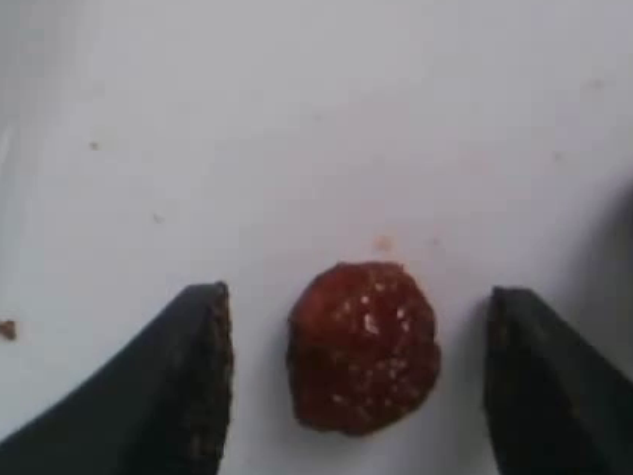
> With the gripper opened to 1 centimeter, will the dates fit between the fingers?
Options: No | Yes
No
